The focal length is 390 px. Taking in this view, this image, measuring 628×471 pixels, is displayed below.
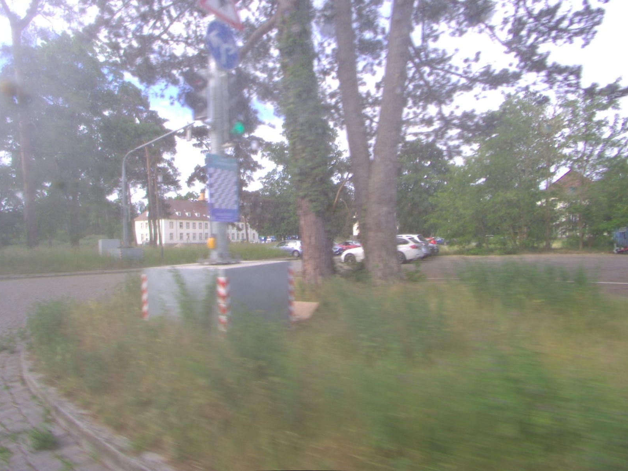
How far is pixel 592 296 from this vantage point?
18.9ft

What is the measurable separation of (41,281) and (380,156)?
48.4 ft

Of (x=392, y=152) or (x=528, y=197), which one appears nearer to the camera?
(x=392, y=152)

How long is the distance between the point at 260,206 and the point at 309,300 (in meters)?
31.3

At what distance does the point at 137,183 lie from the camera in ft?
209

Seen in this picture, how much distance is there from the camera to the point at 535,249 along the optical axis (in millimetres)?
27421

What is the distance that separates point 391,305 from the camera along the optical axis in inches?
196

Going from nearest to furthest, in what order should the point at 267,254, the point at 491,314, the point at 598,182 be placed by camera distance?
the point at 491,314
the point at 598,182
the point at 267,254

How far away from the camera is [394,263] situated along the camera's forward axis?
798cm

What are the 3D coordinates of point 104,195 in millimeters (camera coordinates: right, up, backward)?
(-18659, 3457, -33717)

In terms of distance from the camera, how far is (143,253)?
2267 centimetres

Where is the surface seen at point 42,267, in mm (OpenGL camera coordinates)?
(-14291, -1624, -19736)

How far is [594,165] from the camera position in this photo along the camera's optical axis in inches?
874

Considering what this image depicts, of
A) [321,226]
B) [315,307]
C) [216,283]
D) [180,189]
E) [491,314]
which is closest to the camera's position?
[216,283]

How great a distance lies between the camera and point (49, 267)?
65.2 feet

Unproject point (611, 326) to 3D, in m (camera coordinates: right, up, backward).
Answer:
(3.42, -1.01, -4.55)

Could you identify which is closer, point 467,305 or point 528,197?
point 467,305

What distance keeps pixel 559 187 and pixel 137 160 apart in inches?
2137

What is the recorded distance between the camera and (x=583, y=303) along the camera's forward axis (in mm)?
5667

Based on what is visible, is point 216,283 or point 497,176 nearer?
point 216,283

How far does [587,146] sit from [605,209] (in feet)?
23.2

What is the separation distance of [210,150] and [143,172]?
194 ft

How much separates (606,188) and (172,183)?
66.4m
